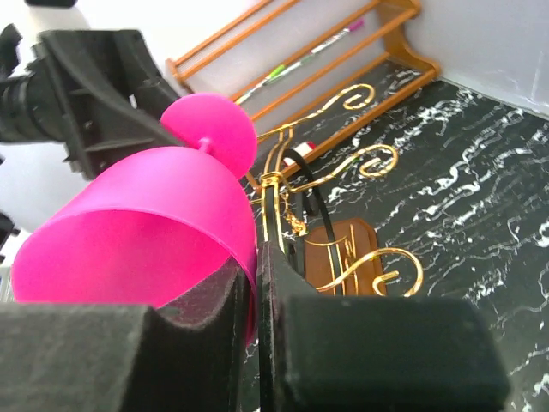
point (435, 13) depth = 0.664 m
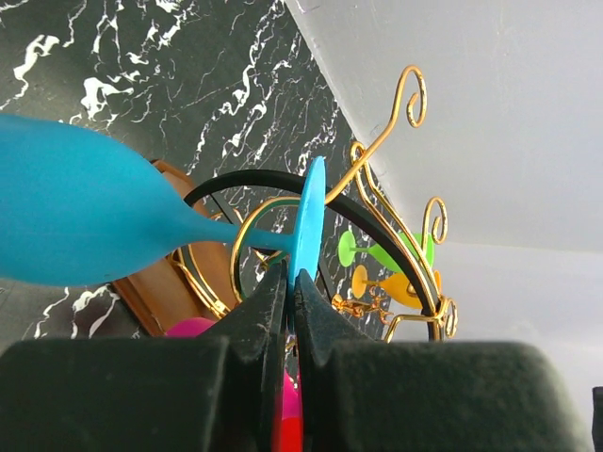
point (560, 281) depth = 0.875 m
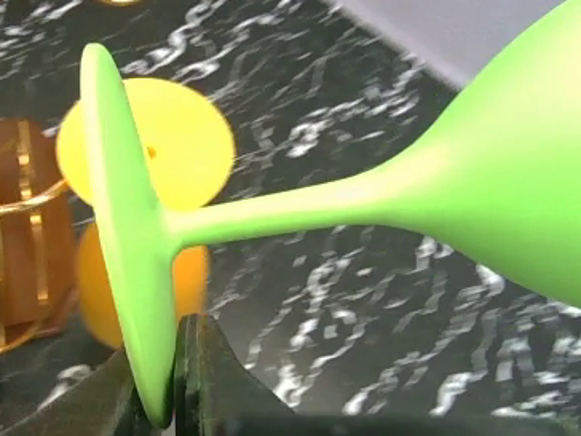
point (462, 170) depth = 0.122 m
